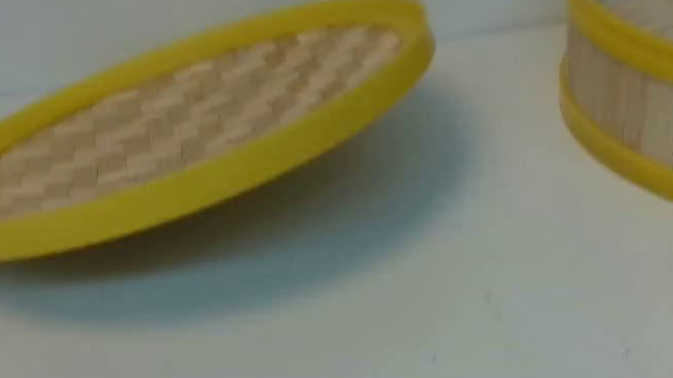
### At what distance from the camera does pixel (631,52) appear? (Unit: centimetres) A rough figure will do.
42

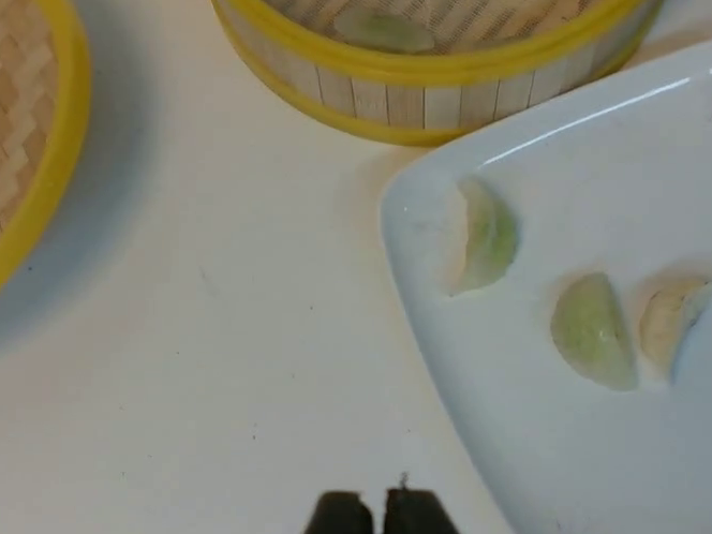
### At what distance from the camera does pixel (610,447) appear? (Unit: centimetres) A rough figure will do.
44

